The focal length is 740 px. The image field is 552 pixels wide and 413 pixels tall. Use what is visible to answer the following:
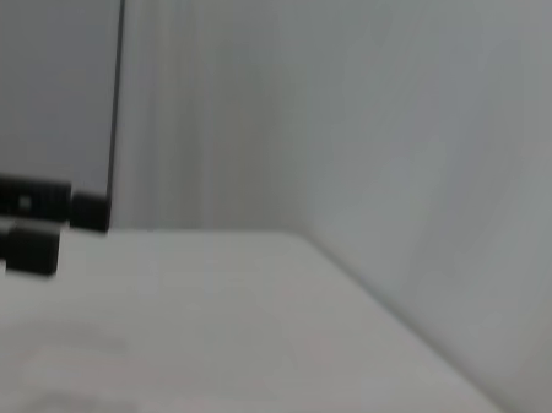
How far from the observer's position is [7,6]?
113.5cm

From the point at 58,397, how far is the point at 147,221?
724mm

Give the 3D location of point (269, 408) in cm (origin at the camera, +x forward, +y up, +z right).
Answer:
(47.0, -12.7, -0.4)

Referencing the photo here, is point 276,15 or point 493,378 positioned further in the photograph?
point 276,15

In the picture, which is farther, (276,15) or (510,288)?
(276,15)

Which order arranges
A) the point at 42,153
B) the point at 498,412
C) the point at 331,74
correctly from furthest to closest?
the point at 42,153, the point at 331,74, the point at 498,412

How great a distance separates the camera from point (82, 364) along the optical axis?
0.49m

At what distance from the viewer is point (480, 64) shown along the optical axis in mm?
540

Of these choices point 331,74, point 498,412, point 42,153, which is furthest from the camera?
point 42,153

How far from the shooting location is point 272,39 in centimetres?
80.3

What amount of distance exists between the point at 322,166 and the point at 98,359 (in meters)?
0.32

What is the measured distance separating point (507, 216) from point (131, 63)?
85.1 cm

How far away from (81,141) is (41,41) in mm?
169

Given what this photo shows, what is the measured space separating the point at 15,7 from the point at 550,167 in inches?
35.88

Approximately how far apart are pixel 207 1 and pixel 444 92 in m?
0.47

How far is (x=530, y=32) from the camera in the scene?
0.50 meters

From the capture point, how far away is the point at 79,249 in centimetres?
66.0

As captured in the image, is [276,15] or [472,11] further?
[276,15]

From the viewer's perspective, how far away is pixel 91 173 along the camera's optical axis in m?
1.25

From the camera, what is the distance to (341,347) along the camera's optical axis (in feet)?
1.83

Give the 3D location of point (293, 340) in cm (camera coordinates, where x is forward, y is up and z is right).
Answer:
(55.8, -10.0, 1.3)

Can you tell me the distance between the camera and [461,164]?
21.95 inches

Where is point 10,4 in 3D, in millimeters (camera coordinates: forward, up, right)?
(1134, 305, -399)
